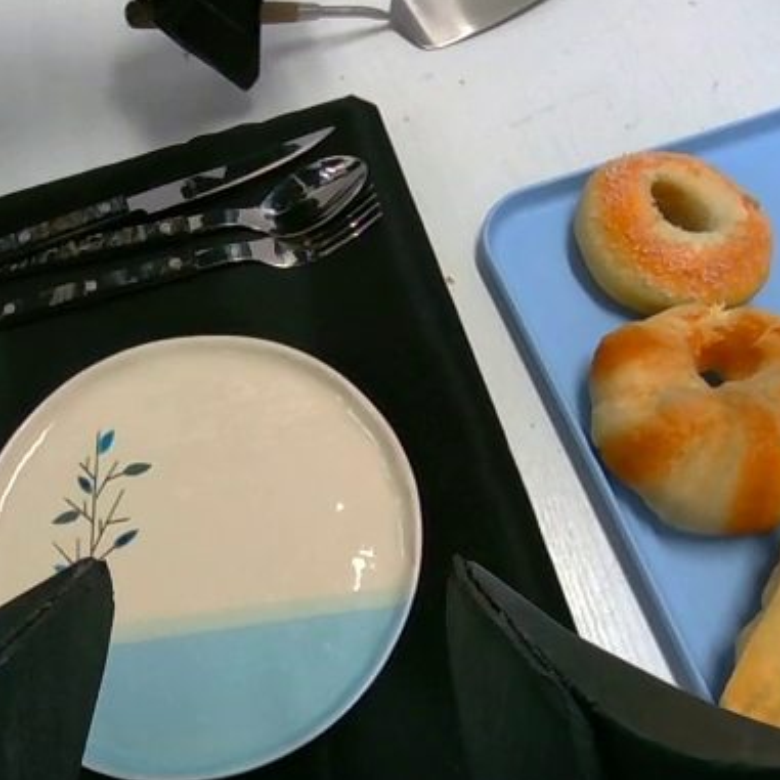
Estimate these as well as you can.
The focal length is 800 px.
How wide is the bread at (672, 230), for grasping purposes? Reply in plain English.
Somewhere near 3.5 inches.
